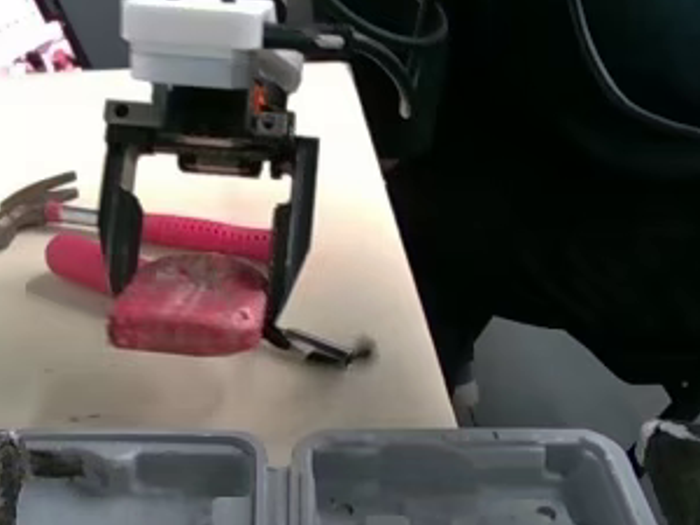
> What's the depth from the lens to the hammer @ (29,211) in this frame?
492 mm
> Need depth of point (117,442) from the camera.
320 mm
